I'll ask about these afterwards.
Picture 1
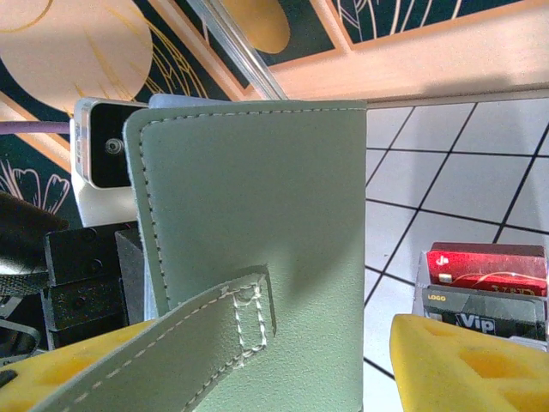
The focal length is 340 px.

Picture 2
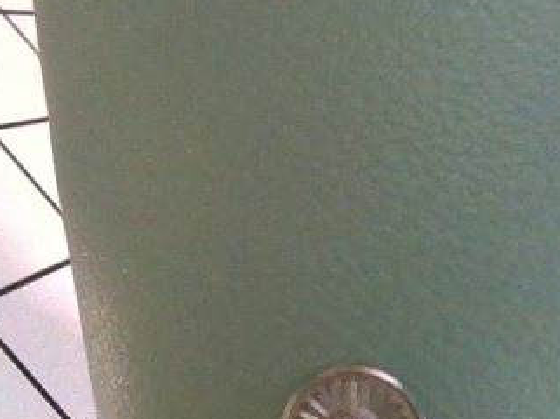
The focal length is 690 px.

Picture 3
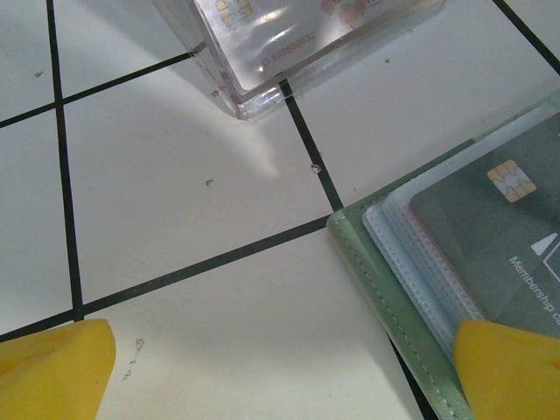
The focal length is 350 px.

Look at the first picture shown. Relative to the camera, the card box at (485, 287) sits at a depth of 29.2cm.
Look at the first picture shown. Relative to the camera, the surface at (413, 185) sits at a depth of 47.5cm.
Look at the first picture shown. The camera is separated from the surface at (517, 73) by 46.7cm.
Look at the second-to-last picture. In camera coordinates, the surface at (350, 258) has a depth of 4.9cm.
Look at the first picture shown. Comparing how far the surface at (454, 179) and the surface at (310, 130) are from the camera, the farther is the surface at (454, 179).
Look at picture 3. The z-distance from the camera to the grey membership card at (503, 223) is 9.6cm.
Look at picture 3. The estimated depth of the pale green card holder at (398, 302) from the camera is 10.3cm.
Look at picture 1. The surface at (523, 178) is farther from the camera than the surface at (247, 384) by 29.0cm.
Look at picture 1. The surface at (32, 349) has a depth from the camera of 22.7cm.
